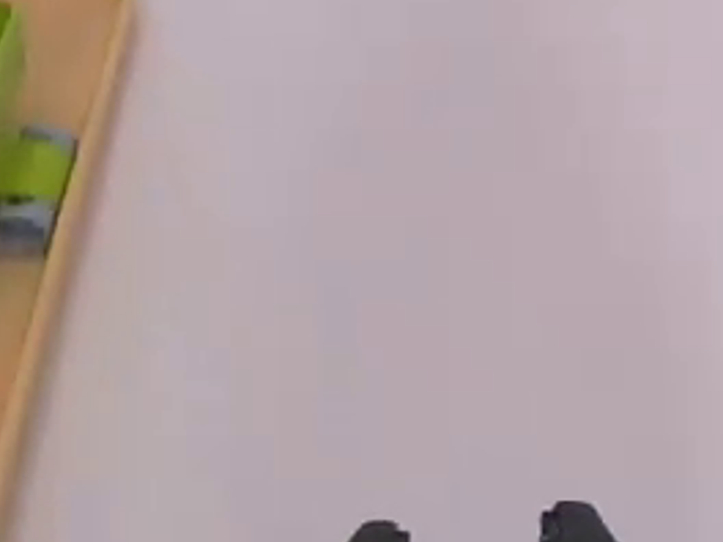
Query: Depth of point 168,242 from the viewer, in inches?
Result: 11.3 inches
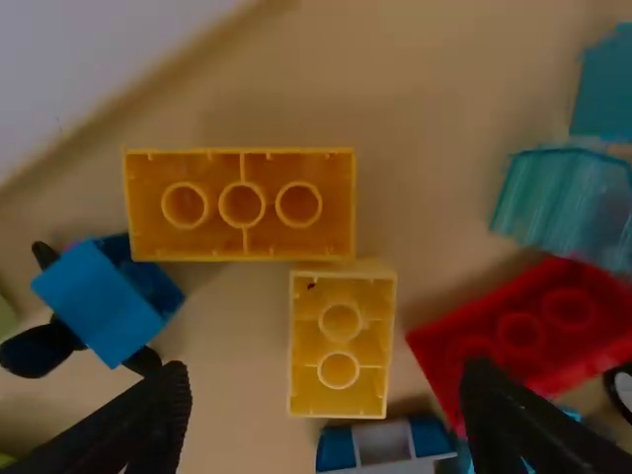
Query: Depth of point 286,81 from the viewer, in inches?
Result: 5.0 inches
